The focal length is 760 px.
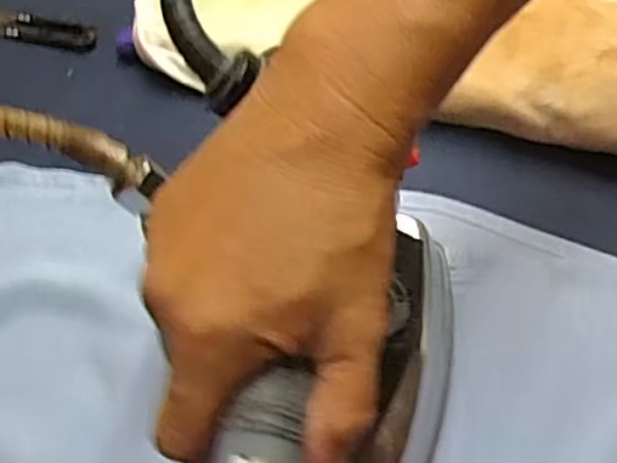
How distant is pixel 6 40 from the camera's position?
1.713 ft

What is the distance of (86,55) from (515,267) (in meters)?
0.308

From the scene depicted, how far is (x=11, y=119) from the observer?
26.8 centimetres

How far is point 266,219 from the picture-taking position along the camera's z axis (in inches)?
8.34

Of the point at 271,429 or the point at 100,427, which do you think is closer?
the point at 271,429

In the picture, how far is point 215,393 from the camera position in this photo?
0.211m

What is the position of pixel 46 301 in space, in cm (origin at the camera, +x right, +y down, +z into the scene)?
(-13.4, 3.6, 38.9)

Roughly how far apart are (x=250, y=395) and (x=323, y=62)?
3.83 inches

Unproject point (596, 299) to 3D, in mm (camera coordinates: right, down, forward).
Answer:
(139, 33, 364)

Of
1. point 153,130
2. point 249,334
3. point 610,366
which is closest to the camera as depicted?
point 249,334

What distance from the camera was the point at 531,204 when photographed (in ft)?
1.308

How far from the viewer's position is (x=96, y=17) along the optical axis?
0.510 m

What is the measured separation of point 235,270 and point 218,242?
10 millimetres

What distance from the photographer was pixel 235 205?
21.6 cm

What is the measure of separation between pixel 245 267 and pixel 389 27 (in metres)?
0.079

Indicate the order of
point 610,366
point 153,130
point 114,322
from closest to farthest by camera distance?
point 610,366 → point 114,322 → point 153,130

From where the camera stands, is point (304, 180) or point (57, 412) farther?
point (57, 412)

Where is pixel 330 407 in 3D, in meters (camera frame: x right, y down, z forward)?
(0.006, 0.050, 0.216)

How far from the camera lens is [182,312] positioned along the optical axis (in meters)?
0.209

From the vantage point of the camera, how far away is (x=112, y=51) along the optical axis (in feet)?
1.621

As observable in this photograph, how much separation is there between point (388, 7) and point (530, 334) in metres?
0.196

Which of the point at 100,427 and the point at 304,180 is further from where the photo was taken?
the point at 100,427

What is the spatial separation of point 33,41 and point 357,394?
397 mm
